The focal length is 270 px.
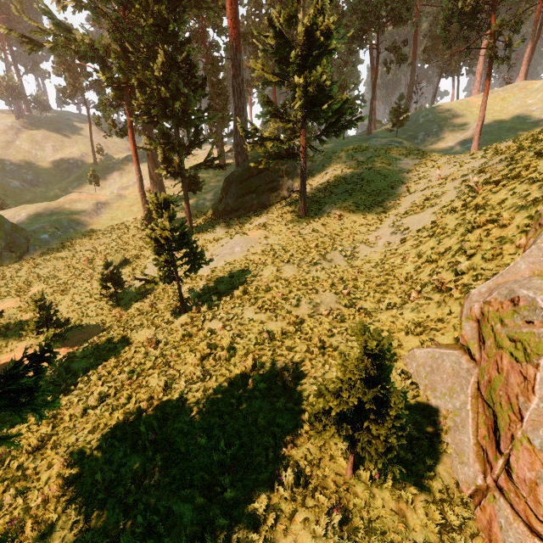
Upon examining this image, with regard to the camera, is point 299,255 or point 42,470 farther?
point 299,255

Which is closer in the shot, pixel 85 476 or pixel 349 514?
pixel 349 514

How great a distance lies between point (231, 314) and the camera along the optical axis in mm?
12461

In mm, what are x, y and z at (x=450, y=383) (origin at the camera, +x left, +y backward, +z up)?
(-4679, -7113, -2945)

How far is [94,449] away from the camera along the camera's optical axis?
7824 mm

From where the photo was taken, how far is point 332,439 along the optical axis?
657cm

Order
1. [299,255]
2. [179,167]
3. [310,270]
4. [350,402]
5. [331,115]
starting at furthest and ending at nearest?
[179,167], [331,115], [299,255], [310,270], [350,402]

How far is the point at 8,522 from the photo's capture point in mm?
6453

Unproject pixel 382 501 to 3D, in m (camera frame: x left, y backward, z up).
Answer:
(-2.26, -5.54, -4.68)

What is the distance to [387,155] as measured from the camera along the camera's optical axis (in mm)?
29641

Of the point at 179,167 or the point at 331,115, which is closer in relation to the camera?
the point at 331,115

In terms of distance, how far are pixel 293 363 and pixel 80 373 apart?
10.3 m

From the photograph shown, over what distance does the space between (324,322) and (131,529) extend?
8.13m

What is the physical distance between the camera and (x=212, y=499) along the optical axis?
5.94m

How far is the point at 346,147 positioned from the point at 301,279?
91.8ft

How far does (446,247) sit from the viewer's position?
11.7 m

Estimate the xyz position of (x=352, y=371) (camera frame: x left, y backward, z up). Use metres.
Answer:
(-1.57, -5.25, -1.93)

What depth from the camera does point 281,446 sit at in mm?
6500

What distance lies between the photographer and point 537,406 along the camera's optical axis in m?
4.75

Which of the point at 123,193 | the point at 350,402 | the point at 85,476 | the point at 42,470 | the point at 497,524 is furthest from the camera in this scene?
the point at 123,193

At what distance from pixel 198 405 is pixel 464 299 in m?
8.61

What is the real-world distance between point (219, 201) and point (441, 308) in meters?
27.4

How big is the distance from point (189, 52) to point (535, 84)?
55919 millimetres
